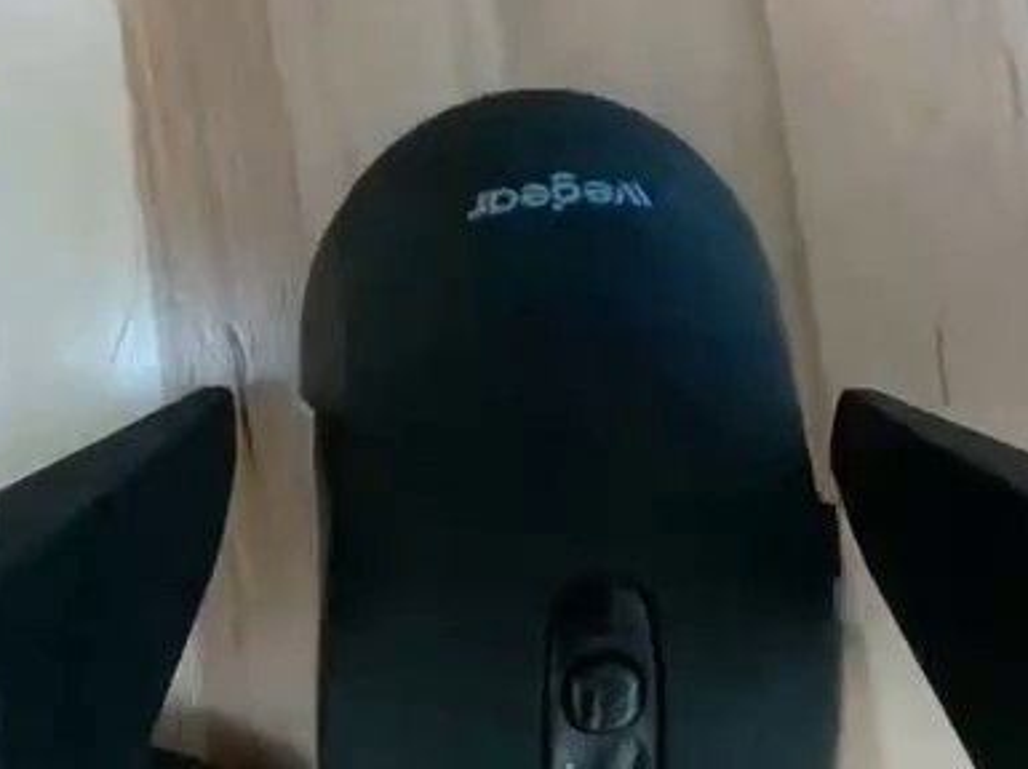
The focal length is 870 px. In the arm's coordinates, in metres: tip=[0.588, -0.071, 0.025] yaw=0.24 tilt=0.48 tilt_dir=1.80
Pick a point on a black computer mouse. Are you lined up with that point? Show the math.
Black computer mouse: at (556, 367)
Spot straight below the gripper: (562, 435)
Error right in the image ≈ -0.002 m
Error up in the image ≈ 0.008 m
Image right, in the arm's axes = (cos(yaw), sin(yaw)) = (cos(0.24), sin(0.24)) = (0.971, 0.238)
Image up, in the arm's axes = (-sin(yaw), cos(yaw)) = (-0.238, 0.971)
Move = error right × image right + error up × image up = -0.002 × (0.971, 0.238) + 0.008 × (-0.238, 0.971) = (-0.004, 0.007) m
Goal = tip + move = (0.588, -0.071) + (-0.004, 0.007) = (0.584, -0.064) m
Distance to move = √((-0.004)² + 0.007²) = 0.008 m
Lined up (within 0.02 m)? 0.008 < 0.02, so yes
